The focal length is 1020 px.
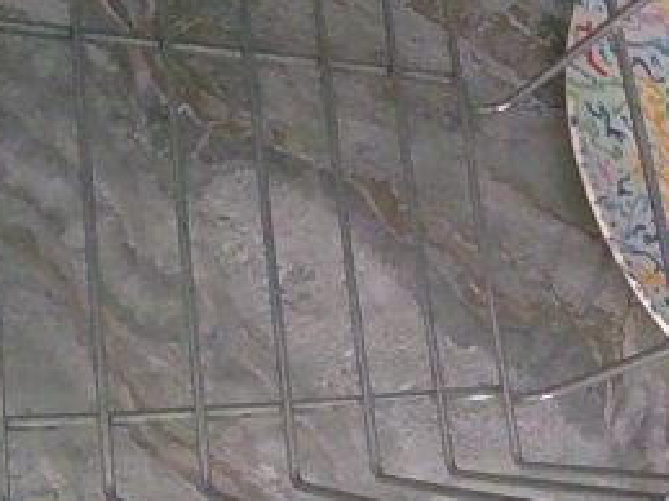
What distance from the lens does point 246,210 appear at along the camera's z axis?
337mm

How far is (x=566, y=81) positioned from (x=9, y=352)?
0.762 ft

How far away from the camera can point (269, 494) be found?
12.05 inches

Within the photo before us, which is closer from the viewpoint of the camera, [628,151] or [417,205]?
[417,205]

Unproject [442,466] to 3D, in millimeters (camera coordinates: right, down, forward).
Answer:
(36, 71, 331)

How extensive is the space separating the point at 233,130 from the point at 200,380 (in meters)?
0.09

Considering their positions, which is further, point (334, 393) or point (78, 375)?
point (334, 393)

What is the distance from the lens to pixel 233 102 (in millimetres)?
349

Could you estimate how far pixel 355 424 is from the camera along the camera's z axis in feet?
1.06

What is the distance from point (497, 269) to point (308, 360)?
0.275 feet

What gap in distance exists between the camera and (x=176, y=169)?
0.33 m

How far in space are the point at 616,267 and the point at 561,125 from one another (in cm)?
6.1

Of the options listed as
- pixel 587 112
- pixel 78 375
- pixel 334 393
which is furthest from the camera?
pixel 587 112

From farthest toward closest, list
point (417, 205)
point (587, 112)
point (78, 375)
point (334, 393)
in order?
point (587, 112) > point (417, 205) > point (334, 393) > point (78, 375)

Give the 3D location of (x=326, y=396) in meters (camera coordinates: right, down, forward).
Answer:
(-0.002, 0.047, 0.324)

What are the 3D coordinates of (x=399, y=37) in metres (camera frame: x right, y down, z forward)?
(0.025, -0.078, 0.386)

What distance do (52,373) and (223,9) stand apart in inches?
5.49

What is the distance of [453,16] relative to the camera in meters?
0.40

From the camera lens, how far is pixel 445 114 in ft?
1.25

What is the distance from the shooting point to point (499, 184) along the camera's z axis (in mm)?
381

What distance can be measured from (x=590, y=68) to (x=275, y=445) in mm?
206

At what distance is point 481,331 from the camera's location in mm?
355
